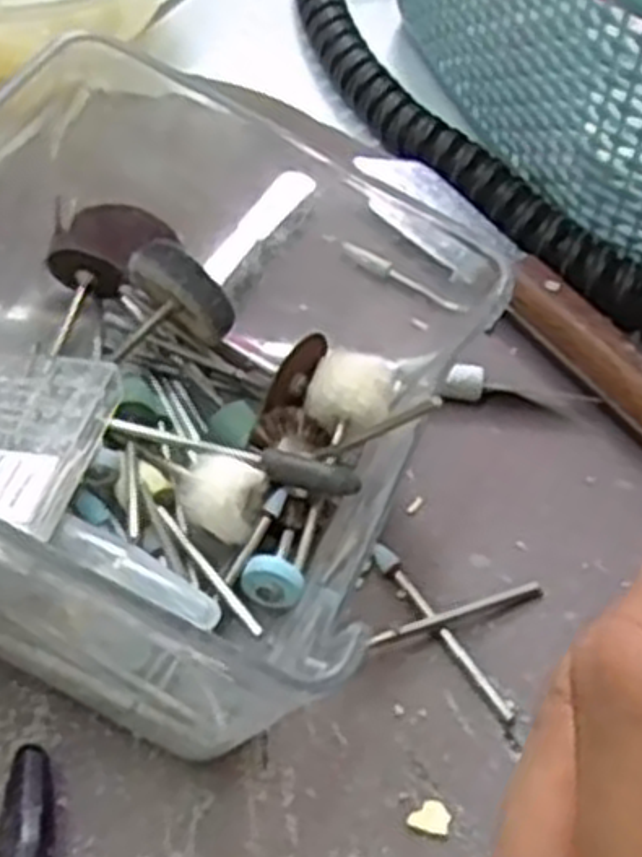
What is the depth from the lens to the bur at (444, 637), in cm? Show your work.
Edge pixels: (374, 547), (514, 727)
Real size parallel to the image plane: about 4.4 cm
Size in pixels = sqrt((514 - 374)^2 + (727 - 547)^2) = 228 px
Focal length: about 1140 px
Depth = focal length * real size / size in pixels = 1140 * 4.4 / 228 = 22.0 cm
